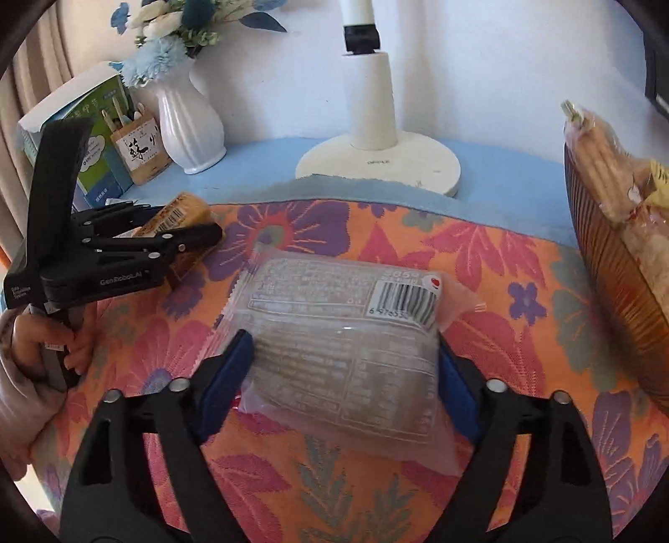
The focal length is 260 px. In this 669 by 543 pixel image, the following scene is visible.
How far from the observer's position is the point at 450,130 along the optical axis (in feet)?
0.891

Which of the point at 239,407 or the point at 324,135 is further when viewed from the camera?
the point at 324,135

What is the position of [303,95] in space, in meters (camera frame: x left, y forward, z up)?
(0.042, 0.290, 0.230)

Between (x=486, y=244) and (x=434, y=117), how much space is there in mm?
208

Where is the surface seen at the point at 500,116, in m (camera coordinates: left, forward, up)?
(-0.205, 0.229, 0.186)

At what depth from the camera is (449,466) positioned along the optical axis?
0.082 metres

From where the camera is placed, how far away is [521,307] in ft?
0.403

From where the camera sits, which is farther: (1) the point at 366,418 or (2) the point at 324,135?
(2) the point at 324,135

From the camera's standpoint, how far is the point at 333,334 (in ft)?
0.357

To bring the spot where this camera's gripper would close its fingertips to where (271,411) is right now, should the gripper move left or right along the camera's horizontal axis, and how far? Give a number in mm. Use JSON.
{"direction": "left", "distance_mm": 31}

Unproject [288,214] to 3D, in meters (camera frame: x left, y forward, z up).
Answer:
(0.036, 0.195, 0.040)

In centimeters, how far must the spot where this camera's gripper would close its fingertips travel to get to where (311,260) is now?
4.3

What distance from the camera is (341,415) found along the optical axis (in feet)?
0.310

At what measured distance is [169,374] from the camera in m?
0.129

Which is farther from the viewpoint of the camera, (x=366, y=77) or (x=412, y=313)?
(x=366, y=77)

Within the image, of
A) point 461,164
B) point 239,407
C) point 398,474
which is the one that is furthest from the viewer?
point 461,164

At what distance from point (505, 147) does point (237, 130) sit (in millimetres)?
401

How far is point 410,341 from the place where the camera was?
0.101 m

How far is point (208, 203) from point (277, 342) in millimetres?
191

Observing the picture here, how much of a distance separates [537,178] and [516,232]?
0.139 meters

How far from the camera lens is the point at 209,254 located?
0.192 meters

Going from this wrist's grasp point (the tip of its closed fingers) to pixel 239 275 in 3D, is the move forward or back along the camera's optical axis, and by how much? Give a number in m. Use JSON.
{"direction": "forward", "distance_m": 0.043}

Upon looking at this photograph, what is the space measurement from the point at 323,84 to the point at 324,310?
0.977 ft

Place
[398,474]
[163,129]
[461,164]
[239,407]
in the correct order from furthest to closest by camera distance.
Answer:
1. [163,129]
2. [461,164]
3. [239,407]
4. [398,474]

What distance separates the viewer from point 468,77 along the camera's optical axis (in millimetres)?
209

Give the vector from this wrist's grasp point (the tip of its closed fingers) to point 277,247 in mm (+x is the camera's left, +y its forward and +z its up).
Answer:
(42, 51, 50)

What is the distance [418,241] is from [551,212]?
16.0cm
